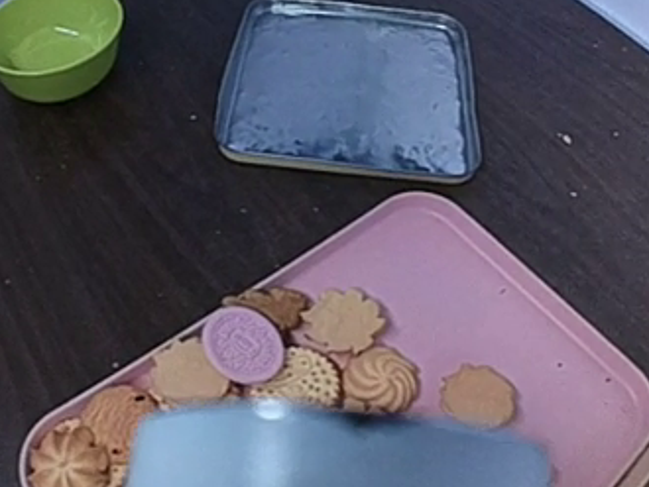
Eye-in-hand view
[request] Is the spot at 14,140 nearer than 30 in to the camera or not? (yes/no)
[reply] Yes
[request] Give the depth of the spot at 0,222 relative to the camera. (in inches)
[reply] About 15.9 in
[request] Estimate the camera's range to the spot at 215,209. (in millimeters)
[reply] About 426 mm
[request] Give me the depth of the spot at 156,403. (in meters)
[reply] About 0.332 m
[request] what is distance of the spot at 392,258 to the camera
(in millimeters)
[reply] About 411 mm
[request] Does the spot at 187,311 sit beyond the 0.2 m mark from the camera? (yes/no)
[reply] Yes
